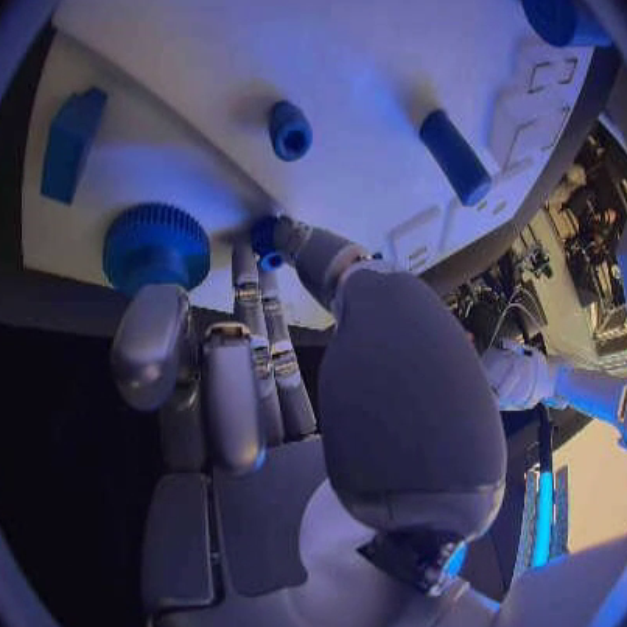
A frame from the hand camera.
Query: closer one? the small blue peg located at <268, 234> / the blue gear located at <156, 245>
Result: the blue gear
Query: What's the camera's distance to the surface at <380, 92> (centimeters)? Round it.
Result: 6 cm
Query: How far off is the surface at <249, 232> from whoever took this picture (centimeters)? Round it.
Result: 12 cm
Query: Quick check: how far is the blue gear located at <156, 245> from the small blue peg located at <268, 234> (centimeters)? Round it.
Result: 6 cm
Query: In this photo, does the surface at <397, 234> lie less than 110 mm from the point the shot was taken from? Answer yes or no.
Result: no
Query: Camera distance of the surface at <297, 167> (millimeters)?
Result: 84 mm
